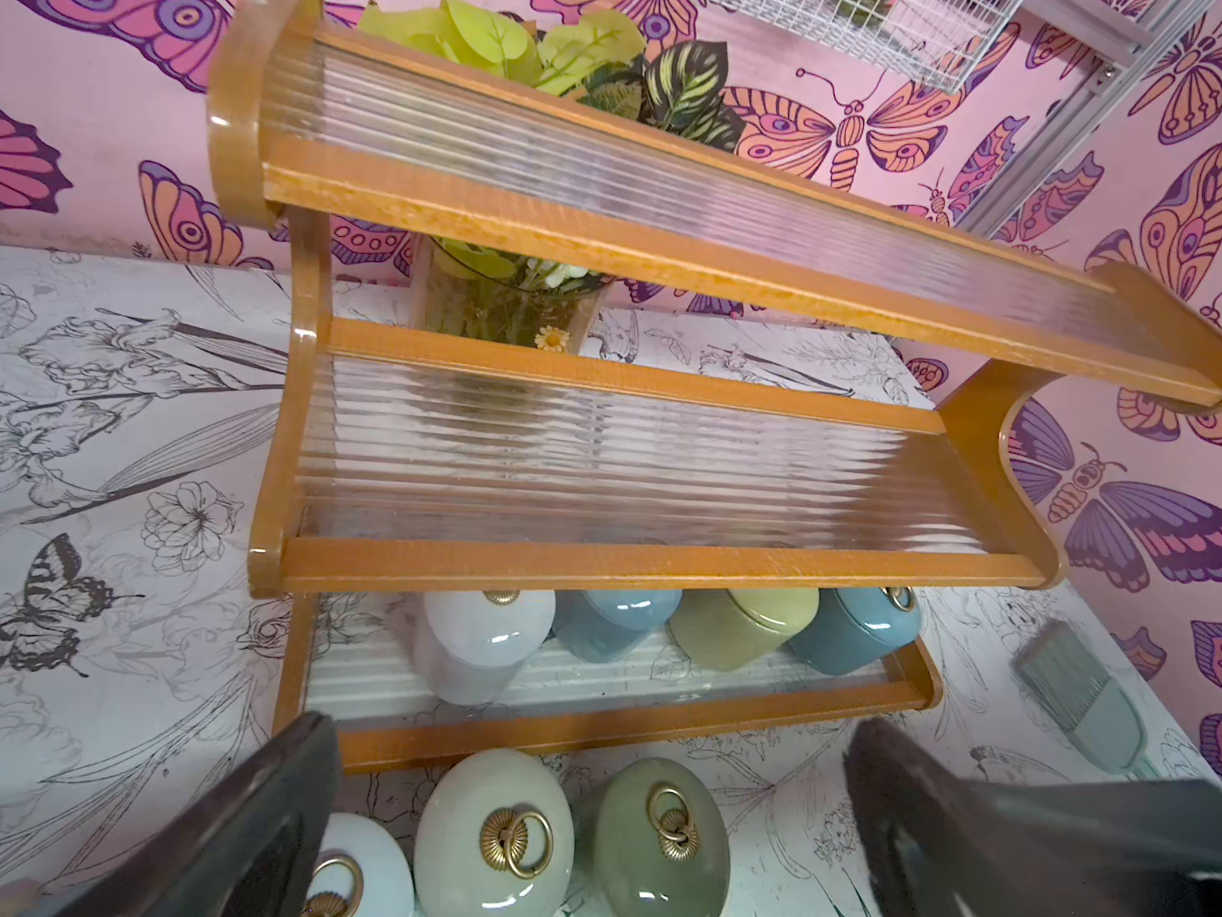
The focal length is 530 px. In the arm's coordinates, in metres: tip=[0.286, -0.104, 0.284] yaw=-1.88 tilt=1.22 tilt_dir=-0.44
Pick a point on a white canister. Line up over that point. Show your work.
White canister: pixel (492, 853)
Spot straight below the gripper: (455, 864)
Offset right in the image ≈ 0.015 m
Offset up in the image ≈ 0.004 m
Image right, in the arm's axes = (cos(yaw), sin(yaw)) = (cos(-1.88), sin(-1.88)) = (-0.304, -0.953)
Image up, in the arm's axes = (-sin(yaw), cos(yaw)) = (0.953, -0.304)
Move = offset right * image right + offset up * image up = 0.015 * (-0.304, -0.953) + 0.004 * (0.953, -0.304) = (-0.001, -0.016) m
New position = tip + move = (0.286, -0.104) + (-0.001, -0.016) = (0.285, -0.120) m
Length of the move = sqrt((-0.001)^2 + (-0.016)^2) = 0.016 m
Lined up to begin with (within 0.02 m)? 0.016 < 0.02, so yes
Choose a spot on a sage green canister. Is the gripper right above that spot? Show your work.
Sage green canister: pixel (649, 826)
Spot straight below the gripper: (455, 864)
Offset right in the image ≈ 0.090 m
Offset up in the image ≈ 0.016 m
Image right, in the arm's axes = (cos(yaw), sin(yaw)) = (cos(-1.88), sin(-1.88)) = (-0.304, -0.953)
Image up, in the arm's axes = (-sin(yaw), cos(yaw)) = (0.953, -0.304)
Move = offset right * image right + offset up * image up = 0.090 * (-0.304, -0.953) + 0.016 * (0.953, -0.304) = (-0.012, -0.091) m
New position = tip + move = (0.286, -0.104) + (-0.012, -0.091) = (0.274, -0.195) m
Length of the move = sqrt((-0.012)^2 + (-0.091)^2) = 0.092 m
Lined up (within 0.02 m)? 0.092 >= 0.02, so no
